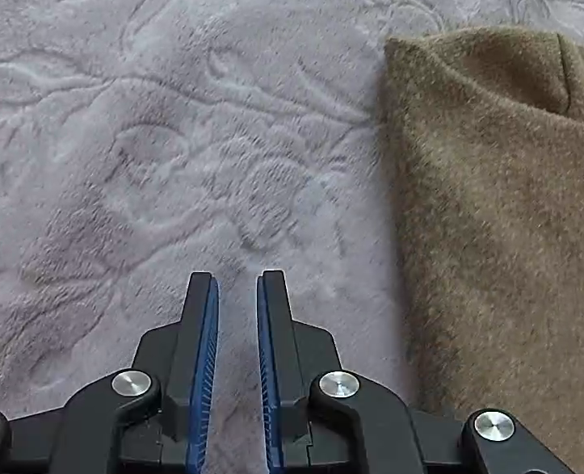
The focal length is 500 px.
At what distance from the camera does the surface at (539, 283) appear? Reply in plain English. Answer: Along the camera's viewing axis, the surface at (539, 283) is 152mm out.
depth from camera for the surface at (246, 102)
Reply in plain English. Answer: The surface at (246, 102) has a depth from the camera of 149mm.
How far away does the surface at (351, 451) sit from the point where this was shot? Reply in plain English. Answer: Measured from the camera, the surface at (351, 451) is 75mm away.
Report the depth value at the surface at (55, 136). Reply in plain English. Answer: Relative to the camera, the surface at (55, 136) sits at a depth of 133mm.
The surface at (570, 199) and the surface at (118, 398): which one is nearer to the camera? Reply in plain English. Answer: Looking at the surface at (570, 199) and the surface at (118, 398), what sits nearer the lens is the surface at (118, 398).
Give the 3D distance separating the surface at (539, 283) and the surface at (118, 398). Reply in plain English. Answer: The direct distance between the surface at (539, 283) and the surface at (118, 398) works out to 134mm.
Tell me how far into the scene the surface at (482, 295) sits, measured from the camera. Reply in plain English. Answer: The camera's distance to the surface at (482, 295) comes out to 144mm.
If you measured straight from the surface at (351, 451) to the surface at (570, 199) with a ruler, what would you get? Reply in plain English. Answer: The direct distance between the surface at (351, 451) and the surface at (570, 199) works out to 136mm.
